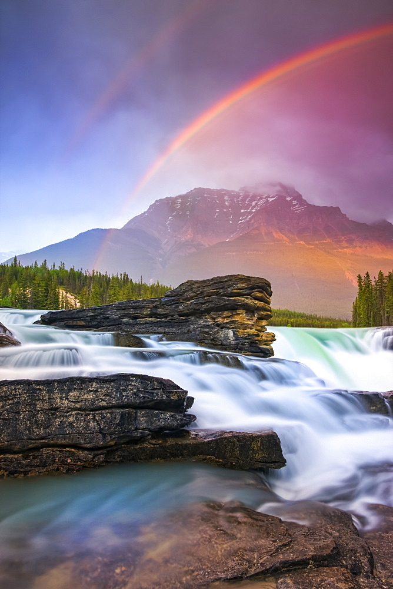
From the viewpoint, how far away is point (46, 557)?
17.4ft

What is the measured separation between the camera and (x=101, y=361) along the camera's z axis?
1548 cm

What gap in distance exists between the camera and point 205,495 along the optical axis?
7402 mm

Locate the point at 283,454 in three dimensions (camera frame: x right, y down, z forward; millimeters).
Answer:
(2445, 4500, 10109)

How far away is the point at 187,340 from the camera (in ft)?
78.3

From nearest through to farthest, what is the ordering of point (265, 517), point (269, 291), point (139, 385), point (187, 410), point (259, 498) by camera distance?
point (265, 517) → point (259, 498) → point (139, 385) → point (187, 410) → point (269, 291)

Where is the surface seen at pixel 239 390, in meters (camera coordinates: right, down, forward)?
(1.75, 3.87, 14.53)

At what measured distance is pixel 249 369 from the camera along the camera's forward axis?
55.5 feet

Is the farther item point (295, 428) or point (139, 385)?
point (295, 428)

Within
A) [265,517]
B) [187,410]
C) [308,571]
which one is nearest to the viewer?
[308,571]

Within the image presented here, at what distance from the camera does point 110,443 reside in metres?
8.66

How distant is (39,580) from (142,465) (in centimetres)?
412

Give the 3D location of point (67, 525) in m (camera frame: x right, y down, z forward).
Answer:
(-2.29, 4.10, 6.37)

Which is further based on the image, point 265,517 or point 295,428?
point 295,428

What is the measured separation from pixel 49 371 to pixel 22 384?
321cm

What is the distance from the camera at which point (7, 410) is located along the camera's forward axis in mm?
8273

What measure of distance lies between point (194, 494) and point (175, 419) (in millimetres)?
2091

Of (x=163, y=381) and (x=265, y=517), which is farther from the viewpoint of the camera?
(x=163, y=381)

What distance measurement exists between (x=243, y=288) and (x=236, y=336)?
3616 mm

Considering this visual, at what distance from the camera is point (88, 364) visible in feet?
49.4

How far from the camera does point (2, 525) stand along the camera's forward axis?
631 cm

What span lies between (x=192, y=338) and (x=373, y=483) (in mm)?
15669

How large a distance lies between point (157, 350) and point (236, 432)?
30.6ft
